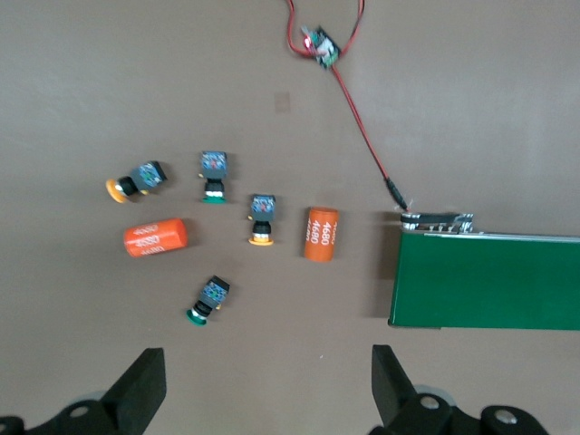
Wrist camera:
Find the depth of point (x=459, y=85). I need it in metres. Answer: ~0.534m
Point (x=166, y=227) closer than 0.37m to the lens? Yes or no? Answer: no
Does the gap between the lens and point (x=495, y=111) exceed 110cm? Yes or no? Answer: no
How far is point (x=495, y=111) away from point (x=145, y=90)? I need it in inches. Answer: ~21.1in
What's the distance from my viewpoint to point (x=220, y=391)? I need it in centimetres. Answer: ~63.2cm
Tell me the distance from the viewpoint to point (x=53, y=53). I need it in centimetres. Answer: ~49.8cm
